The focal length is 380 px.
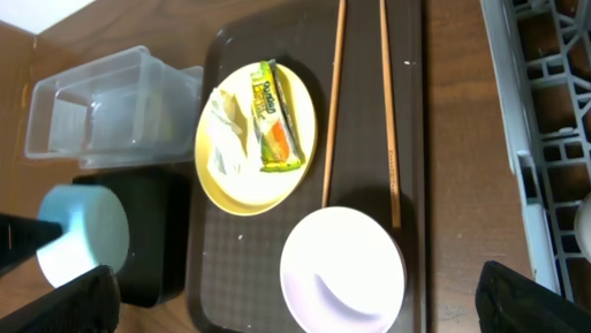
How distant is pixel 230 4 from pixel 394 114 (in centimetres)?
31.0

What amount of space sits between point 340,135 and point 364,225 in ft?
0.352

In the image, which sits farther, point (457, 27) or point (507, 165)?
point (457, 27)

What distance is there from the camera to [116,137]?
0.638 meters

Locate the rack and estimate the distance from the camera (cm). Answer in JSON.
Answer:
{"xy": [582, 58], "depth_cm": 28.0}

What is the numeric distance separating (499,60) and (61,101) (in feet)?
2.233

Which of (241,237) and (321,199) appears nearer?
(321,199)

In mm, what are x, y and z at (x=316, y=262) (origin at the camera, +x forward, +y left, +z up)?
(373, -20, -95)

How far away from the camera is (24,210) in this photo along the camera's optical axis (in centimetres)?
81.1

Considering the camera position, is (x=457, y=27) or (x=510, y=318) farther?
(x=457, y=27)

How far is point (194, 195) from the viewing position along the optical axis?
0.506 m

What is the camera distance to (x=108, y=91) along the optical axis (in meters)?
0.641

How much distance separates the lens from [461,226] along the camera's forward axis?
12.66 inches

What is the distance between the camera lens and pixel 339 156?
394 mm

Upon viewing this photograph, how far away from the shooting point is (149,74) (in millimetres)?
456

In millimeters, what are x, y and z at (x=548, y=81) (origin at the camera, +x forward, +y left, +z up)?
(287, -195, 66)

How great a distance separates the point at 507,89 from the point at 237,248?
335 mm

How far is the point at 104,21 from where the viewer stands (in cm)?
74.0
